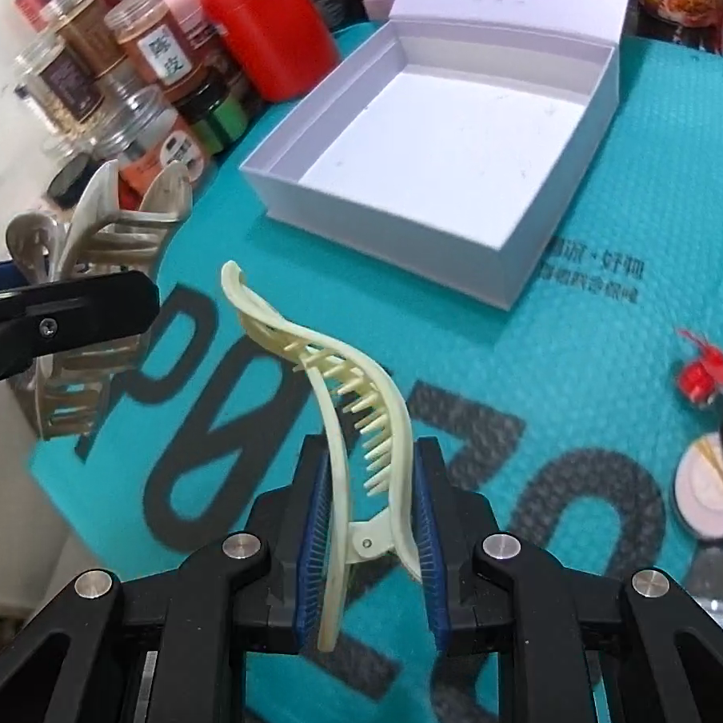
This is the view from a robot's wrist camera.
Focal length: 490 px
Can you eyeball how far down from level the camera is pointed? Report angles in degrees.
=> 58°
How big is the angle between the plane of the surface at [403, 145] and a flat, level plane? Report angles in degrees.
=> 1°
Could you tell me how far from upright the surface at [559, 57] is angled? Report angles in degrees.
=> 3°
